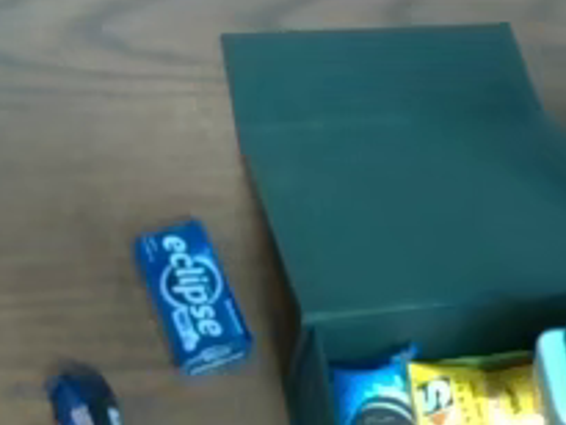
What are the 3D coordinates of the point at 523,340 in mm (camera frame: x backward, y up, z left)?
(-434, -63, -118)

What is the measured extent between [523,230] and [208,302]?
0.542 ft

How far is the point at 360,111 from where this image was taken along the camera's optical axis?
1.842 feet

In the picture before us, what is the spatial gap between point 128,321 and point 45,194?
0.091 m

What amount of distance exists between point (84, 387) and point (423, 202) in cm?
19.8

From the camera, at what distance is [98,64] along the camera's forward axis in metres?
0.560

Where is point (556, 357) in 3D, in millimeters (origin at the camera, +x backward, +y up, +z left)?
(-312, -52, -97)

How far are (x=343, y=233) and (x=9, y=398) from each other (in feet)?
0.602

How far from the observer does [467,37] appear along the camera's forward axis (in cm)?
60.9

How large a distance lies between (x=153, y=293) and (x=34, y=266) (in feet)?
0.233

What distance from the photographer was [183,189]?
519mm

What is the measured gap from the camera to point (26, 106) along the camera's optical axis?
1.763 feet

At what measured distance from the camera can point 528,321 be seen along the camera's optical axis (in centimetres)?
42.3

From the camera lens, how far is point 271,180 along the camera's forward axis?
495 mm

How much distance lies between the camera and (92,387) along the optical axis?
43.1 cm

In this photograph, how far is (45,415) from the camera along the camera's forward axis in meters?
0.440

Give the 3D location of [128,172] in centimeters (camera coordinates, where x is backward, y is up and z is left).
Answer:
(-52.1, 2.2, 8.8)
